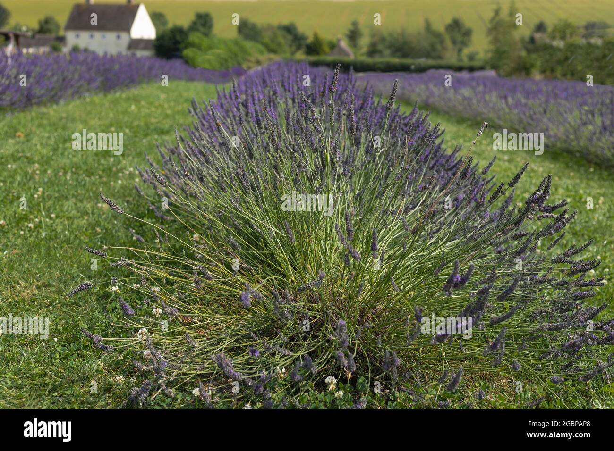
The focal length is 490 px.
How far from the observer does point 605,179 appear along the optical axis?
294 inches

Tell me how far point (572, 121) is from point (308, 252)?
806 centimetres

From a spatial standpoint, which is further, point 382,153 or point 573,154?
point 573,154

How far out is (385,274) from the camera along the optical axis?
232 cm

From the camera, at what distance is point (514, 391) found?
2410 mm

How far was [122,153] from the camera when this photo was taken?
21.1 ft

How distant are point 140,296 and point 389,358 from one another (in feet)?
5.68

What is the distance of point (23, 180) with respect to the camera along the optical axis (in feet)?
16.2

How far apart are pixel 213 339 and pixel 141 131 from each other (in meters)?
6.46

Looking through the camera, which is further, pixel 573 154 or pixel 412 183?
pixel 573 154

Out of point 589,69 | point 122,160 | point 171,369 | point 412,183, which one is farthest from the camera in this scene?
point 589,69

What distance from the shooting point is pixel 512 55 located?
29.0 meters

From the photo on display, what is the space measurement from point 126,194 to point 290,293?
2955mm

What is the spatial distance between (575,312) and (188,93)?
1265 cm

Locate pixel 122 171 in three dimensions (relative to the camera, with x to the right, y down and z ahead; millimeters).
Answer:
(-2140, -627, 5656)

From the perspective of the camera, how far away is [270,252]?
2.82 meters

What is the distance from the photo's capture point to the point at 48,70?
1002 cm

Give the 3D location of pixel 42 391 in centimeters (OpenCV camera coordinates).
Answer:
(-126, 79, 232)

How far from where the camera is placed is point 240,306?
2678 mm

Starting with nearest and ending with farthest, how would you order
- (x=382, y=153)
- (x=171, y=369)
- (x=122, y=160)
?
(x=171, y=369)
(x=382, y=153)
(x=122, y=160)

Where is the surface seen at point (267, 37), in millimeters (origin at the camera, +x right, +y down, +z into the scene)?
(-4187, -19931, 51750)

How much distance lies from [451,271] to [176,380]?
1427mm
